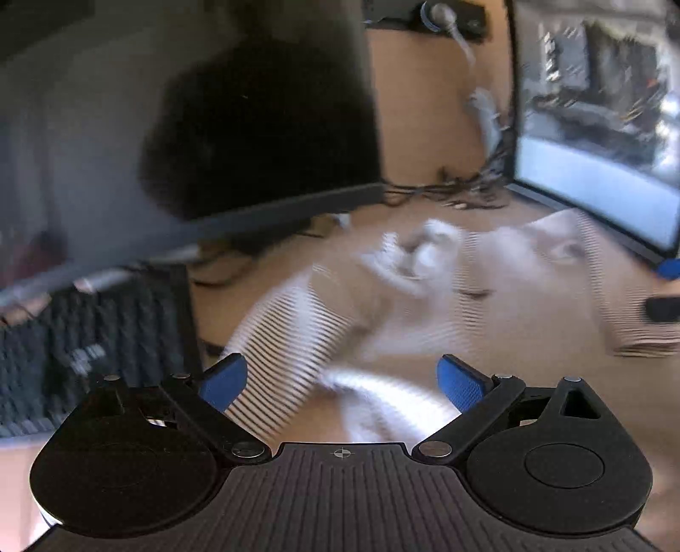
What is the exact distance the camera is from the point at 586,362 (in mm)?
186

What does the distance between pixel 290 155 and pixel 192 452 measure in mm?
234

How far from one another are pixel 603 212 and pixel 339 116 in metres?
0.399

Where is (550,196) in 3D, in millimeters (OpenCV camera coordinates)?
(351, -141, 433)

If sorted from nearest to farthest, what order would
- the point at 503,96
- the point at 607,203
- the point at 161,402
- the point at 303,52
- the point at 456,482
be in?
1. the point at 456,482
2. the point at 161,402
3. the point at 303,52
4. the point at 607,203
5. the point at 503,96

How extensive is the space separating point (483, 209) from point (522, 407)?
0.478 meters

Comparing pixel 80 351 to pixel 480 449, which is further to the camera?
pixel 80 351

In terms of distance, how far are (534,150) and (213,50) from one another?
49.7 cm

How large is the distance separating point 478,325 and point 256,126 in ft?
0.779

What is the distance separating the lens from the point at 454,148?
55.0cm

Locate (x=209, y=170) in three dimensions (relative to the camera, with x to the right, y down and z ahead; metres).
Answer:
(-0.105, -0.088, 0.228)

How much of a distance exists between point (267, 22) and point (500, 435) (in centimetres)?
29.9

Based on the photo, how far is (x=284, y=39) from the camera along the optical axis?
7.99 inches

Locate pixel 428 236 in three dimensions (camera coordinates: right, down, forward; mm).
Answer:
(90, -46, 316)

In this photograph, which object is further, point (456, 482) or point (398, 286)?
point (398, 286)

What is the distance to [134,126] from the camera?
0.190 meters

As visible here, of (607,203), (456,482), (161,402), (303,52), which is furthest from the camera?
(607,203)

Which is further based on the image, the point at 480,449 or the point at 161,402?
the point at 161,402

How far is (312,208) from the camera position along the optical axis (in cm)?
26.4

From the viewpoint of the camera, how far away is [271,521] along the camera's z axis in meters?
0.040

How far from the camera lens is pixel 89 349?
0.211 meters

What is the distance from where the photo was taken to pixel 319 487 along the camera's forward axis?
0.049m

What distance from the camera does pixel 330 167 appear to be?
0.846 feet
